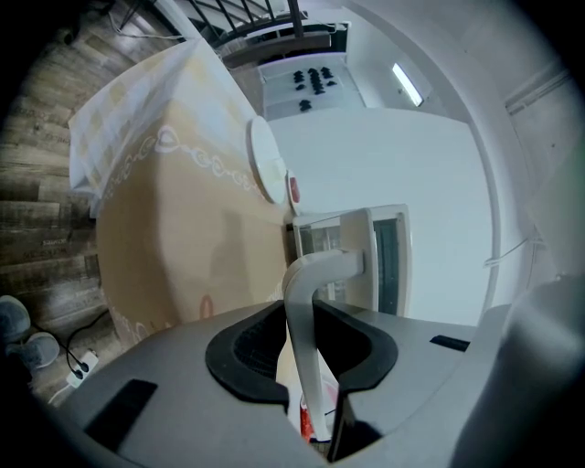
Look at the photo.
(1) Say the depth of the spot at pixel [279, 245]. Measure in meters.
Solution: 0.243 meters
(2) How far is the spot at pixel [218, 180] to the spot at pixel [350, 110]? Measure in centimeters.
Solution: 84.2 centimeters
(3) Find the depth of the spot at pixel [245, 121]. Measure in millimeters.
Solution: 148 millimeters
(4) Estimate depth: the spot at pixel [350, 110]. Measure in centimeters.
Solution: 56.3 centimeters
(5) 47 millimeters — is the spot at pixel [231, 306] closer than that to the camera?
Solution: Nope
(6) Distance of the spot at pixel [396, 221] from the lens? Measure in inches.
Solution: 9.6 inches
